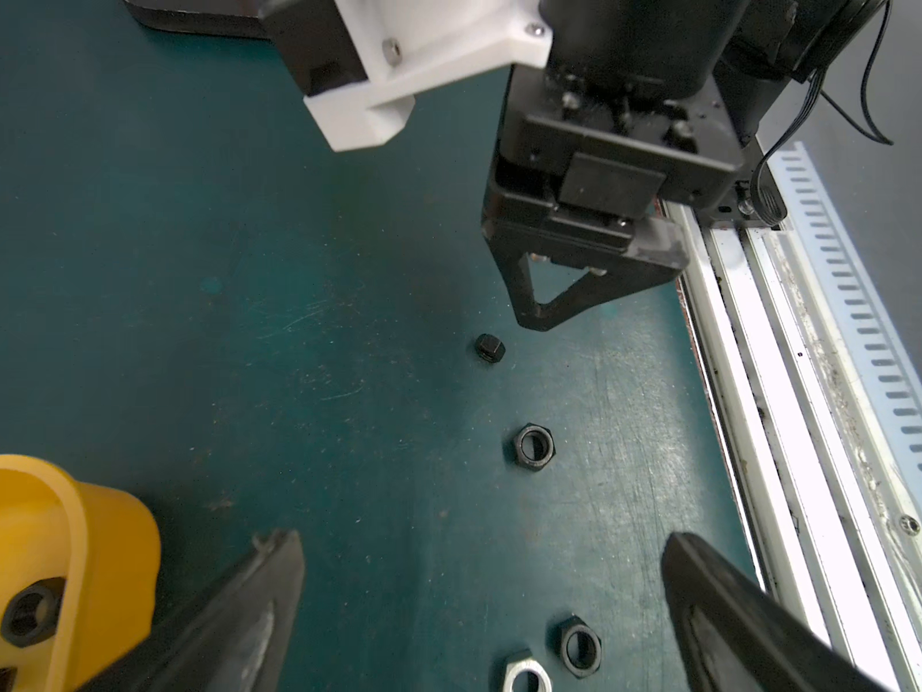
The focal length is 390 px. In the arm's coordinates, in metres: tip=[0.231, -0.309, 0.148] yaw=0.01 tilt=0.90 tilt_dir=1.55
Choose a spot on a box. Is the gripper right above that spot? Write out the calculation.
Box: at (25, 526)
Spot straight below the gripper: (472, 536)
Gap right in the picture ≈ -0.242 m
Gap up in the picture ≈ 0.005 m
Picture right, in the arm's axes = (cos(yaw), sin(yaw)) = (cos(0.01), sin(0.01)) = (1.000, 0.010)
Picture up, in the arm's axes = (-sin(yaw), cos(yaw)) = (-0.010, 1.000)
Move = gap right × picture right + gap up × picture up = -0.242 × (1.000, 0.010) + 0.005 × (-0.010, 1.000) = (-0.242, 0.003) m
Target = tip + move = (0.231, -0.309) + (-0.242, 0.003) = (-0.011, -0.306) m
Distance to move = √((-0.242)² + 0.003²) = 0.242 m
Lined up (within 0.02 m)? 0.242 ≥ 0.02, so no
